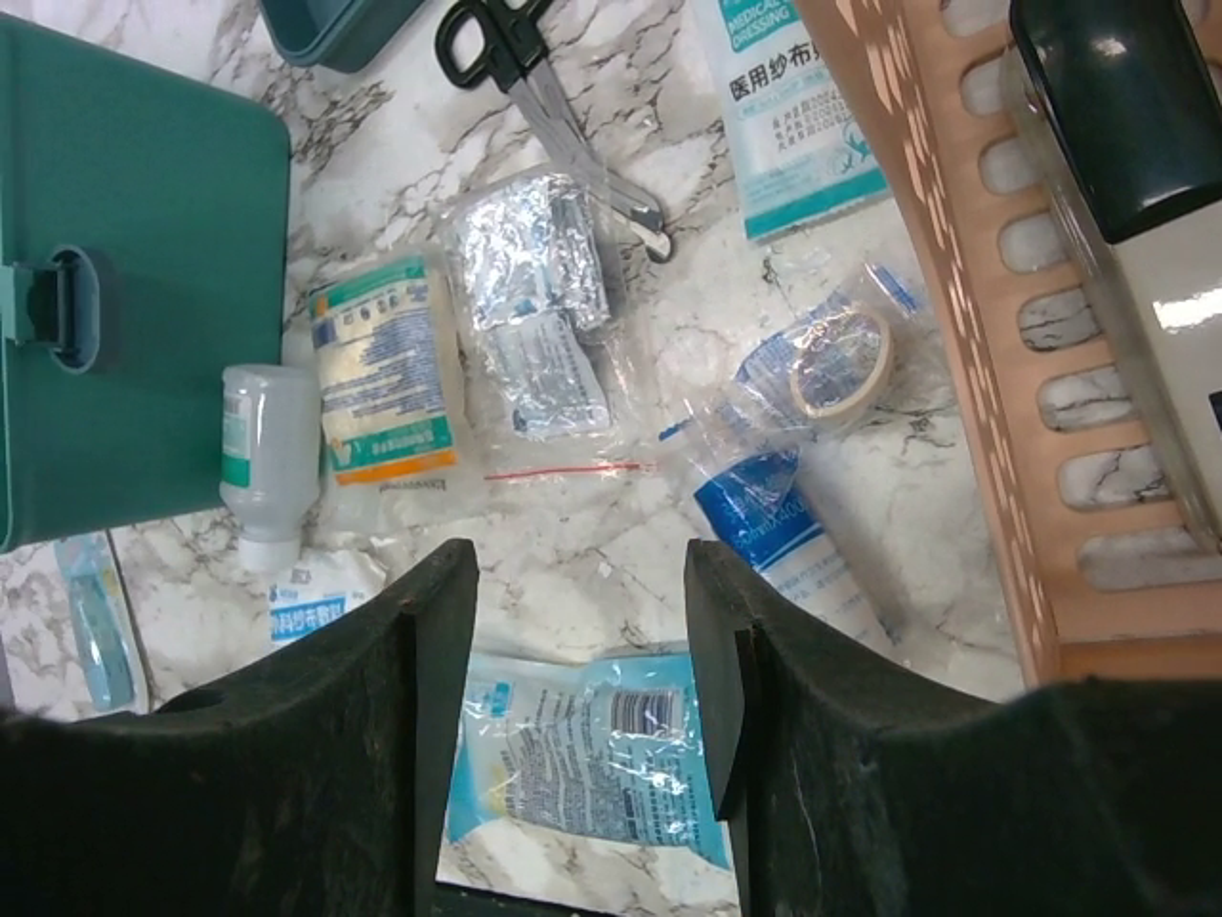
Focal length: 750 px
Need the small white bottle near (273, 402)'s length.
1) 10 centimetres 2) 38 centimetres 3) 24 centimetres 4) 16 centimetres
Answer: 1) 10 centimetres
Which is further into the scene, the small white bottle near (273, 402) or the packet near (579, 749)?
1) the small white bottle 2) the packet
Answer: 1) the small white bottle
